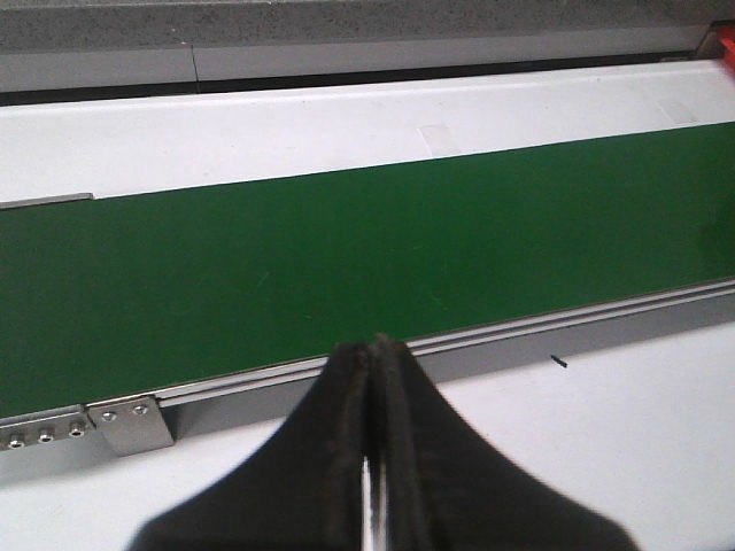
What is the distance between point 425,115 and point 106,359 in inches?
15.38

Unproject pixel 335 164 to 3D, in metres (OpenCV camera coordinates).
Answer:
(-0.030, -0.079, 0.522)

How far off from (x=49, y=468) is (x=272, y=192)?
21.9 cm

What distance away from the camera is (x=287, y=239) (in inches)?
14.74

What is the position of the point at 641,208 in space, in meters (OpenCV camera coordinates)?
(0.202, -0.031, 0.420)

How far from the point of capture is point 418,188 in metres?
0.41

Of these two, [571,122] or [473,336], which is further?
[571,122]

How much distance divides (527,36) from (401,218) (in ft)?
1.08

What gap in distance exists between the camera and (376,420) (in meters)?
0.10

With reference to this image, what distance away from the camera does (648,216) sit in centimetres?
41.5

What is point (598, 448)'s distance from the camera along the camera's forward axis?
0.37 m

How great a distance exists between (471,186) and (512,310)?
11.0 cm

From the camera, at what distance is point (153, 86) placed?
1.832 ft

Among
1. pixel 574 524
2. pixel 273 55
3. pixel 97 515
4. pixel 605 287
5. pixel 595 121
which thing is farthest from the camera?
pixel 595 121

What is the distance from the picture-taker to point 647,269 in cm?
38.3

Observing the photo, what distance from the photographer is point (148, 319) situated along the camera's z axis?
1.075 feet

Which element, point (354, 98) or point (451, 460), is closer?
point (451, 460)

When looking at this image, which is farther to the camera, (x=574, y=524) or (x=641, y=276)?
(x=641, y=276)

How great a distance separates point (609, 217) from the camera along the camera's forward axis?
1.348 feet

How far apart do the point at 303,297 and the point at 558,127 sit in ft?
1.22

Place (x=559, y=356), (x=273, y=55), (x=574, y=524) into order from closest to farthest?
(x=574, y=524) < (x=559, y=356) < (x=273, y=55)

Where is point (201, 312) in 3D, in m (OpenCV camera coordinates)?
(-0.099, 0.037, 0.333)

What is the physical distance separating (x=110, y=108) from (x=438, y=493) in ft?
1.84
